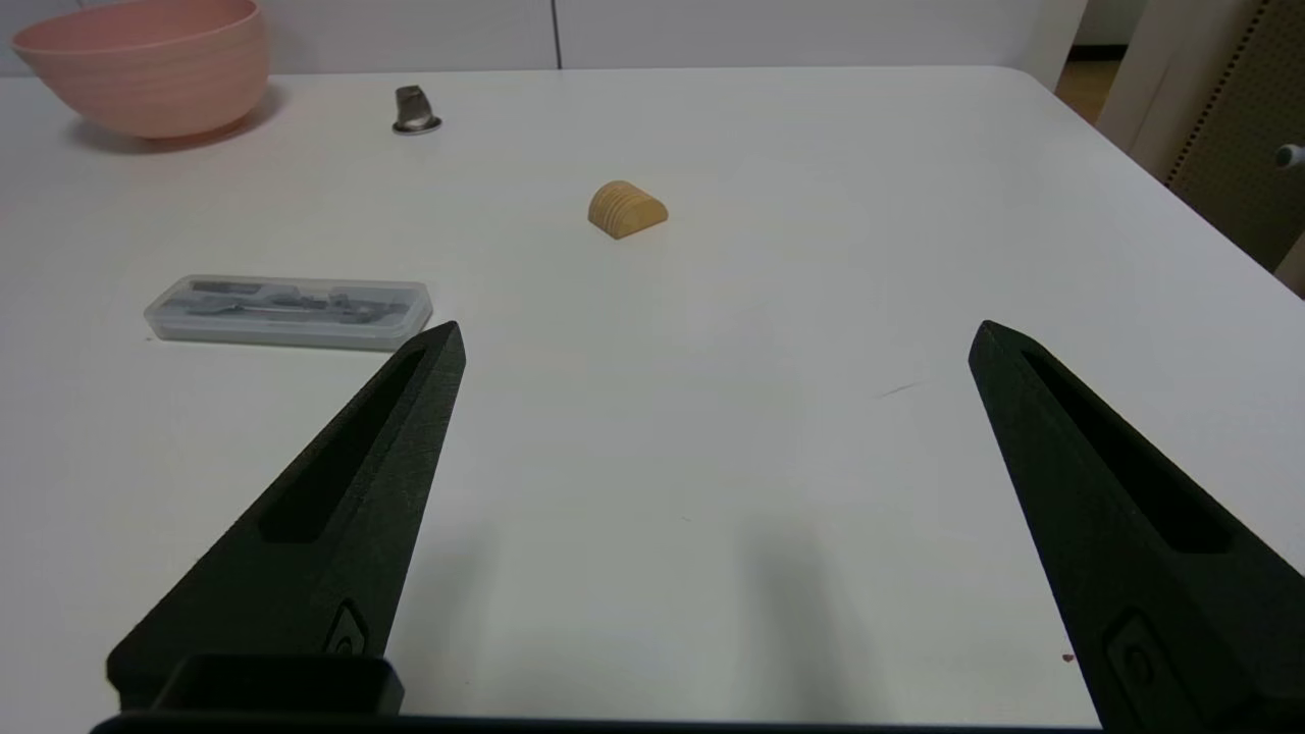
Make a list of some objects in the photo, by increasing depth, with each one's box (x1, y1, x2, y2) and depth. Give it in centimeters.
clear plastic case: [145, 275, 432, 351]; 30.5 cm
wooden half cylinder block: [588, 180, 669, 240]; 35.7 cm
pink bowl: [12, 0, 269, 139]; 40.9 cm

